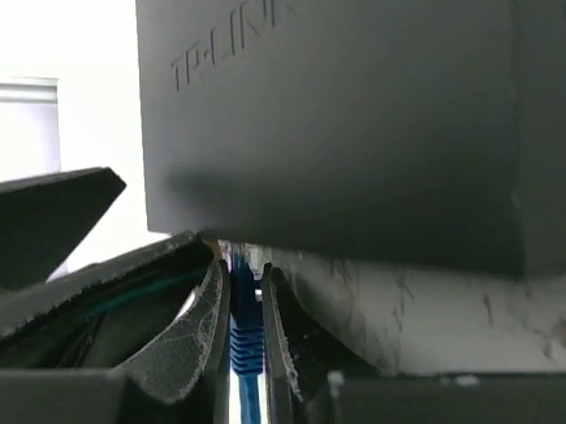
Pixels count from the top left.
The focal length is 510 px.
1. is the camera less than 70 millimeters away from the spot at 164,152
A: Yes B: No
B
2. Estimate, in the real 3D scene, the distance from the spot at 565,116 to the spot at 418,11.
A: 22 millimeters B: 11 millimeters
A
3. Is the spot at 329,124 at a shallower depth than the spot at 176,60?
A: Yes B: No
A
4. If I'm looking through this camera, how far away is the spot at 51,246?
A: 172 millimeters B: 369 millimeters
A
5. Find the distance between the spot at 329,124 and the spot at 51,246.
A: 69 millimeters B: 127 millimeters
B
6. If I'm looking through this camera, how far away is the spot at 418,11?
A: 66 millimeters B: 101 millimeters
A
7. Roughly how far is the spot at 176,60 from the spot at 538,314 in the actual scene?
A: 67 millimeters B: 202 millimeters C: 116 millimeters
C
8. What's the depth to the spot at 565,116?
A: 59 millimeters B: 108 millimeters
A
